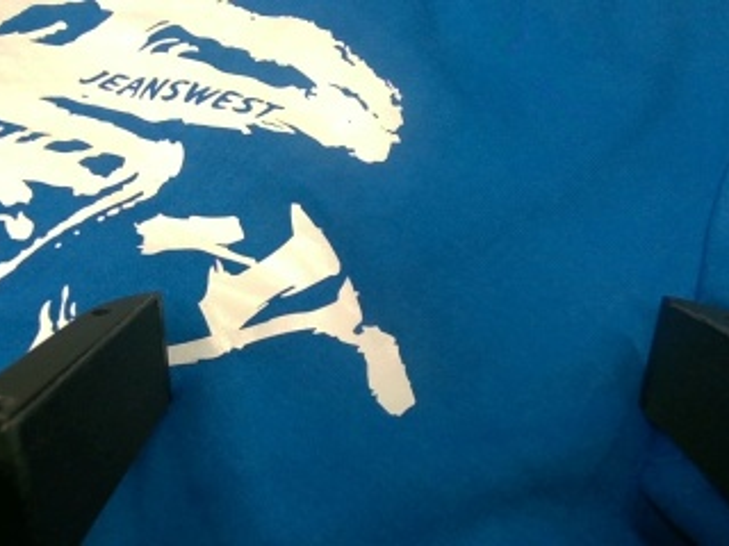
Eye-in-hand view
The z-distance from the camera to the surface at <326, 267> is 11 cm.
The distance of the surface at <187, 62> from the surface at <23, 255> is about 7 cm.
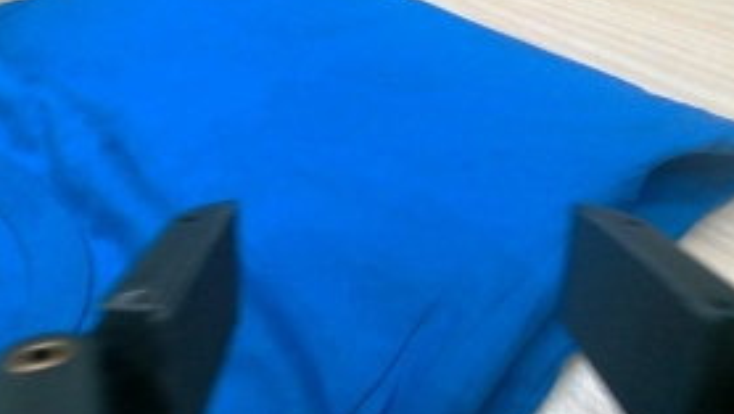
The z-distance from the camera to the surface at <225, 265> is 9 cm.
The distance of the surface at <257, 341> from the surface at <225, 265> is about 7 cm.
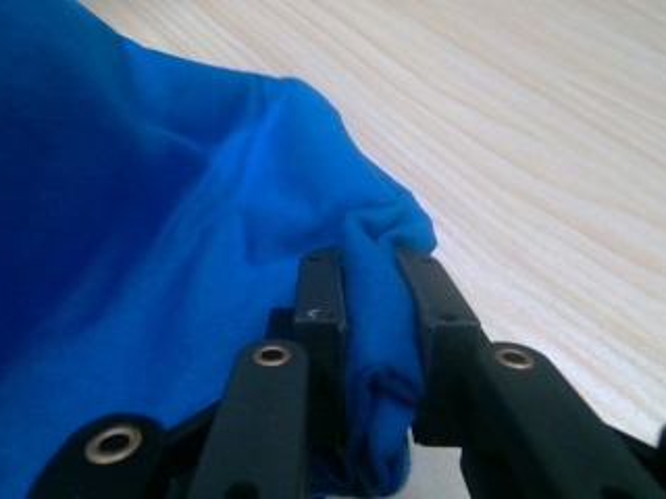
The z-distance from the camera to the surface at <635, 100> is 22 cm.
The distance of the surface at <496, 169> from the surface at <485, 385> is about 14 cm.
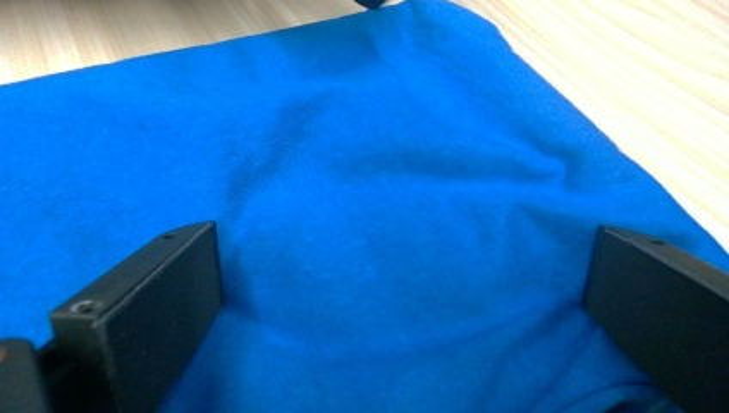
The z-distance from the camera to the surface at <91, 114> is 10 cm.
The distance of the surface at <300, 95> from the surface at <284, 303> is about 6 cm.
